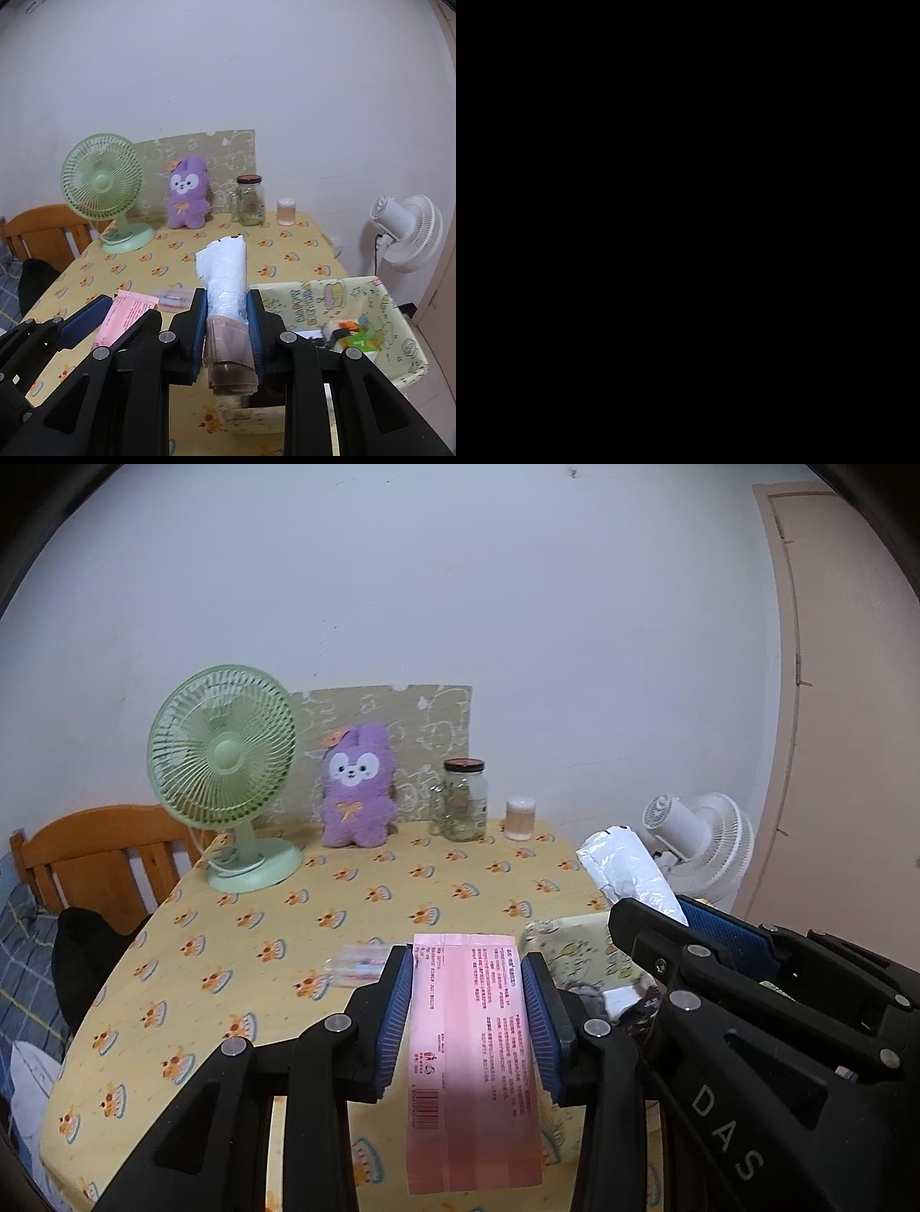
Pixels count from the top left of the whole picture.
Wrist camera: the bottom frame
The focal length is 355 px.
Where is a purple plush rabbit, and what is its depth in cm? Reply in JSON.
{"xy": [358, 796], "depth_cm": 58.2}
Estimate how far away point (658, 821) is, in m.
0.684
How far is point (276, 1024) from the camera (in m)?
0.267
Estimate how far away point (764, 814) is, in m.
0.899
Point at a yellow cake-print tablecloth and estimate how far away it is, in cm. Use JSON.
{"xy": [368, 902], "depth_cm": 45.8}
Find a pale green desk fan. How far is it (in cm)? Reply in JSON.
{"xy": [223, 763], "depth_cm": 34.5}
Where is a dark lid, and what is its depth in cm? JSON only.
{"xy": [463, 765], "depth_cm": 59.1}
